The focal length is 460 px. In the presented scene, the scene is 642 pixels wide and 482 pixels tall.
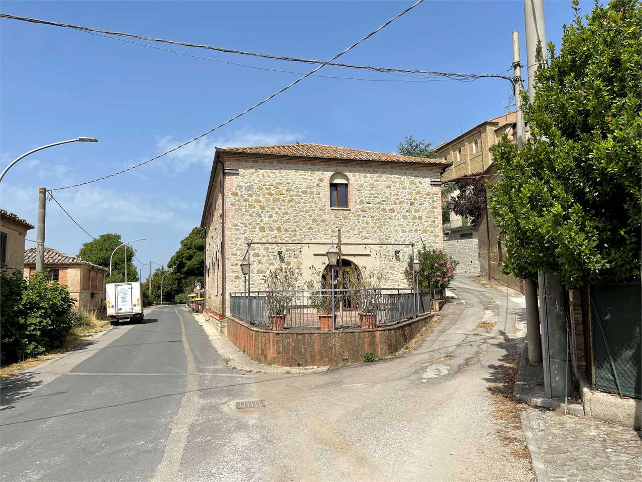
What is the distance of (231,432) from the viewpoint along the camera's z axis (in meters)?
6.27

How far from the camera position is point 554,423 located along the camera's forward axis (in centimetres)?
596

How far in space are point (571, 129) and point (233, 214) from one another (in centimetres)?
1422

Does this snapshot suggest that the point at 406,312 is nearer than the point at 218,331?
Yes

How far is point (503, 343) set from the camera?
480 inches

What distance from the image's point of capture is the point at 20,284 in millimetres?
13812

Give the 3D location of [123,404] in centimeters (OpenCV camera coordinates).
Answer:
(-340, 281, 792)

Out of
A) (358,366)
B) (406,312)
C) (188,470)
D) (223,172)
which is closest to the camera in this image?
(188,470)

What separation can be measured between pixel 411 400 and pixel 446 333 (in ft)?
22.0

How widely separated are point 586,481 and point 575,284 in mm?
2426

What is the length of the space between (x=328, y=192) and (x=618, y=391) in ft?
50.2

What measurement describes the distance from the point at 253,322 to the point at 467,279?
68.9 ft

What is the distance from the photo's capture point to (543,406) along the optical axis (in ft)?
22.0

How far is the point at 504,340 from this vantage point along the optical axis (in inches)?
497

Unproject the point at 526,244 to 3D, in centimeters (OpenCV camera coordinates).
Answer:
(276, 5, 619)

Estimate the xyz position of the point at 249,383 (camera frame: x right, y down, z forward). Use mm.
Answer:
(-1510, 2983, 9648)

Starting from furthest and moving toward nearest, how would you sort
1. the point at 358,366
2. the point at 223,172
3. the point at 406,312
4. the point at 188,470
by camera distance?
the point at 223,172 → the point at 406,312 → the point at 358,366 → the point at 188,470

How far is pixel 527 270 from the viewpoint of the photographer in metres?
7.14

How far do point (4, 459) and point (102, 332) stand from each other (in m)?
18.9

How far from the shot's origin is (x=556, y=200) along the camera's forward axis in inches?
222

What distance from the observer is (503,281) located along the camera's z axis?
25172 millimetres

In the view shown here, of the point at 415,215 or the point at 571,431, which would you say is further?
the point at 415,215
